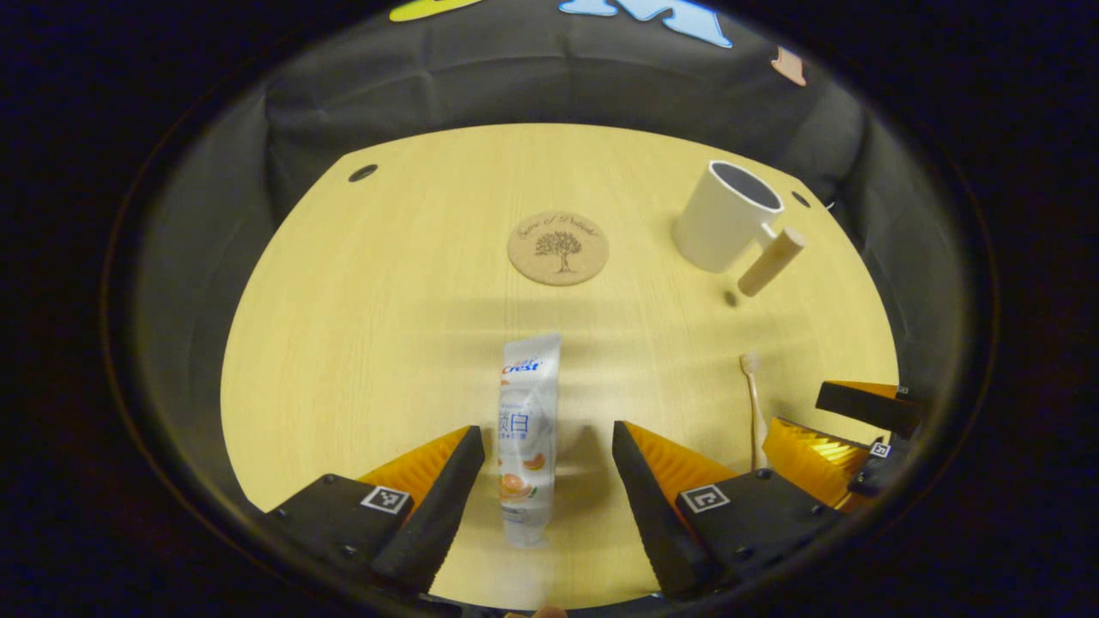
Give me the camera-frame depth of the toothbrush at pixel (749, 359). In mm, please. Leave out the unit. 196
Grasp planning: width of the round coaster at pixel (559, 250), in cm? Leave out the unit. 9.2
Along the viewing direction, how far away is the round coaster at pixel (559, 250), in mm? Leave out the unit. 240
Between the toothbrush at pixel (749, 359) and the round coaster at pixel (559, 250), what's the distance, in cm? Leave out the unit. 20.9
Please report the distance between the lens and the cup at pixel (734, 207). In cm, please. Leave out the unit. 16.9
